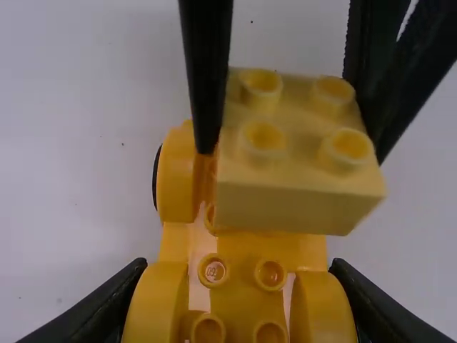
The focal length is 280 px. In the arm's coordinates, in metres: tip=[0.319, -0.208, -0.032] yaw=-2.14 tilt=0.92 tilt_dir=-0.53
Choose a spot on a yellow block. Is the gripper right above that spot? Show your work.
Yellow block: at (297, 168)
Spot straight below the gripper: (236, 275)
Gap right in the image ≈ 0.016 m
Gap up in the image ≈ 0.015 m
Image right, in the arm's axes = (cos(yaw), sin(yaw)) = (cos(-2.14), sin(-2.14)) = (-0.539, -0.842)
Image up, in the arm's axes = (-sin(yaw), cos(yaw)) = (0.842, -0.539)
Move = gap right * image right + gap up * image up = 0.016 * (-0.539, -0.842) + 0.015 * (0.842, -0.539) = (0.004, -0.022) m
New position = tip + move = (0.319, -0.208) + (0.004, -0.022) = (0.323, -0.230) m
Length of the move = sqrt(0.004^2 + (-0.022)^2) = 0.022 m
Lined up (within 0.02 m)? 0.022 >= 0.02, so no
